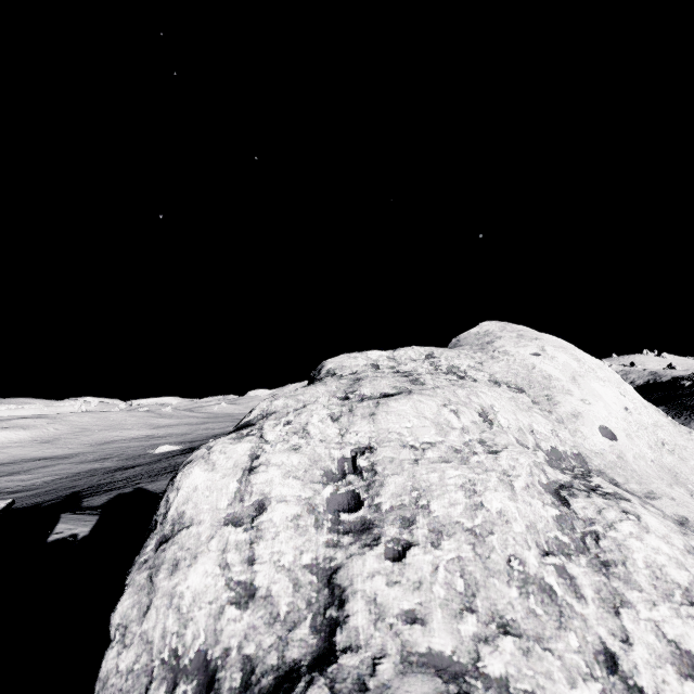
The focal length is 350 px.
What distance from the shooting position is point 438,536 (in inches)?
31.2

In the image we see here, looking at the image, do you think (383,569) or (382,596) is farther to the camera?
(383,569)

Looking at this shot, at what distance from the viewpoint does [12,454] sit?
7425 centimetres

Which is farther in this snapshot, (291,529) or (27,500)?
(27,500)

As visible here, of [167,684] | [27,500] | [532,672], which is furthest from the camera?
[27,500]

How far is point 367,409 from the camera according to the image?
3.80 ft

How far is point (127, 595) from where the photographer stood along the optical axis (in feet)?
2.75

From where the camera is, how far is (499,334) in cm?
232

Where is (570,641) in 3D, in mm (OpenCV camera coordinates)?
(419, 551, 649)

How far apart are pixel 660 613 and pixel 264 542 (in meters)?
0.84

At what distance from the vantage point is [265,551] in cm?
81

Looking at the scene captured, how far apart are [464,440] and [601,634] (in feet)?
1.56

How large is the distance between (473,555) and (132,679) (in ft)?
2.45

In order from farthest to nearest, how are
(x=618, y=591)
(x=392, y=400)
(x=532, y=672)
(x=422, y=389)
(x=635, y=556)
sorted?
(x=422, y=389), (x=392, y=400), (x=635, y=556), (x=618, y=591), (x=532, y=672)

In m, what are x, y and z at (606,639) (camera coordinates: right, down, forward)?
(0.49, 0.55, 0.66)

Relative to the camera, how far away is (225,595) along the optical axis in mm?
746

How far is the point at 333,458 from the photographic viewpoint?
39.8 inches

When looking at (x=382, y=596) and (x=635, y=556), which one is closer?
(x=382, y=596)

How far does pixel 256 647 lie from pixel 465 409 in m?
0.87

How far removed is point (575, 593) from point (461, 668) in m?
0.31

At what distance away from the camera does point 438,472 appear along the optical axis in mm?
908

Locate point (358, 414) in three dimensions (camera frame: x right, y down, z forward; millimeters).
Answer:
(37, 222, 1139)

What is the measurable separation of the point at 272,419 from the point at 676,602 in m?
1.09
